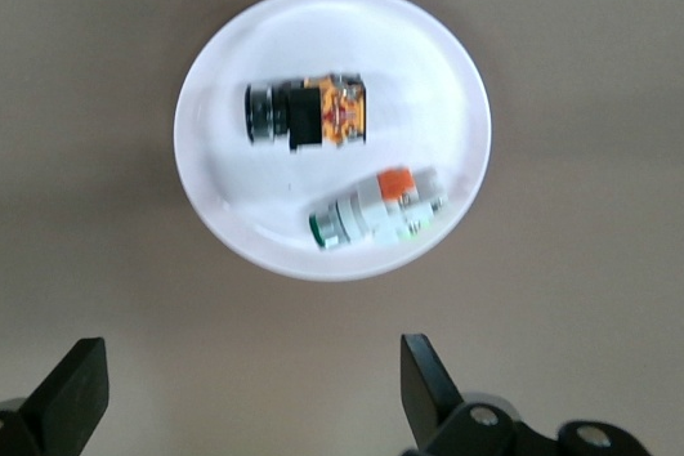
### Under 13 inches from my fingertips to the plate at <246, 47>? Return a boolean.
true

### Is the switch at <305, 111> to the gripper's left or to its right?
right

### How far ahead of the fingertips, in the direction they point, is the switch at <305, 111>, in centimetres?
~11.7 centimetres

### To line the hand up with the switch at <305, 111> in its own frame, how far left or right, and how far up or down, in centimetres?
right 2.3 centimetres and up 7.5 centimetres

